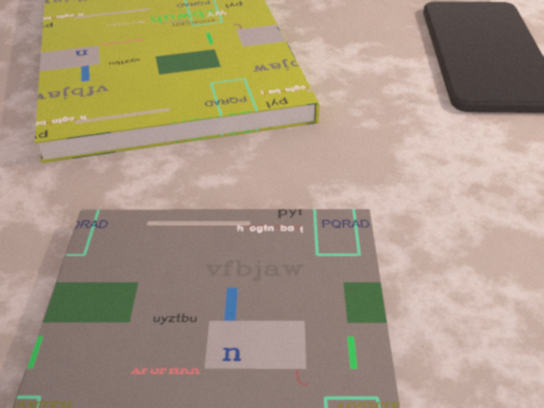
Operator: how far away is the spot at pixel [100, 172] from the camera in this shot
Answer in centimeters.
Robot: 37.4
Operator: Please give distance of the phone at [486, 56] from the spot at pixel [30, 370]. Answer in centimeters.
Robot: 35.7
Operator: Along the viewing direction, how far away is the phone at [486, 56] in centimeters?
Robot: 45.3
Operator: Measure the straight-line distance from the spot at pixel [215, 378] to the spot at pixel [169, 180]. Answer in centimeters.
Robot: 14.2
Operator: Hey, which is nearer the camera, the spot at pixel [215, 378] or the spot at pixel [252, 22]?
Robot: spot at pixel [215, 378]
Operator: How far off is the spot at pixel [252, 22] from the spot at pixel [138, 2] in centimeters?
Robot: 9.8
